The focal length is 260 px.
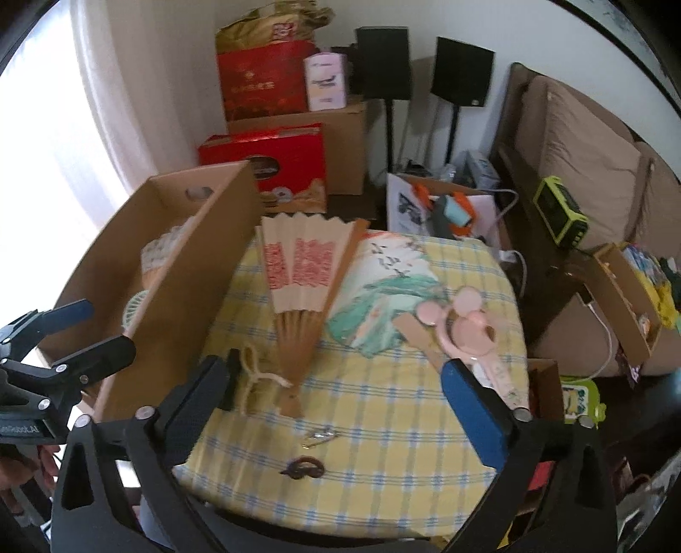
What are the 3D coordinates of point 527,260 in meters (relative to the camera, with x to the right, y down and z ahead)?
(0.446, -0.051, 0.480)

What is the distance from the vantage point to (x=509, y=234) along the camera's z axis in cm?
59.9

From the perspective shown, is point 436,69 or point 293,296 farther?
point 436,69

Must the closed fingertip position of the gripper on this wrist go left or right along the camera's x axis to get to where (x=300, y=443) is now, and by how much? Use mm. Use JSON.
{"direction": "left", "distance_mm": 34}

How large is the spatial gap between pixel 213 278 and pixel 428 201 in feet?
1.91

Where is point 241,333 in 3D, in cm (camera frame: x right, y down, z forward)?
(-11.3, 6.2, 30.0)

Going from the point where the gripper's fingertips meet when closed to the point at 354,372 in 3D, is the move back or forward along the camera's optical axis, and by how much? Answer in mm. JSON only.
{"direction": "forward", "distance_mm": 137}

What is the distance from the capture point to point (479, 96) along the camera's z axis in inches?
22.70

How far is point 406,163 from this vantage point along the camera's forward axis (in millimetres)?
948

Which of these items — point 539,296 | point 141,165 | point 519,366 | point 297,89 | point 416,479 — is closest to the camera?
point 416,479

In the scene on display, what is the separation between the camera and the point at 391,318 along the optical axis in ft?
0.99

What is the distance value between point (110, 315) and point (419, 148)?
1.11m

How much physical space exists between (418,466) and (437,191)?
71.8 centimetres

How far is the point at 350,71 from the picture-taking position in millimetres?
588

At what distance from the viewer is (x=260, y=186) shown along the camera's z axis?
63.7 centimetres

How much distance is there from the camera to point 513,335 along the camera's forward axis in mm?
275

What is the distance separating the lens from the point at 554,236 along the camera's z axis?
39.3 centimetres

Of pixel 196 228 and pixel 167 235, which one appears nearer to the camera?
pixel 196 228

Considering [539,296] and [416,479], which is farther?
[539,296]

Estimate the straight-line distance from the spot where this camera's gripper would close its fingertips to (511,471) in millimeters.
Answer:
99

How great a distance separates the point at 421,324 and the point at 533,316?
14.60 inches

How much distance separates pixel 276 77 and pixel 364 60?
0.778ft

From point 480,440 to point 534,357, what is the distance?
0.60 m

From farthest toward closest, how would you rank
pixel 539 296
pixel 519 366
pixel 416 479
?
pixel 539 296 > pixel 519 366 > pixel 416 479

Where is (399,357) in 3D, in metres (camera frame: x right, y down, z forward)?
(0.072, 0.083, 0.273)

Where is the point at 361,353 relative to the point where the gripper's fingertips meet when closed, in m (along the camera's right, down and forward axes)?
(0.029, 0.042, 0.149)

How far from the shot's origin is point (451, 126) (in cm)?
73.0
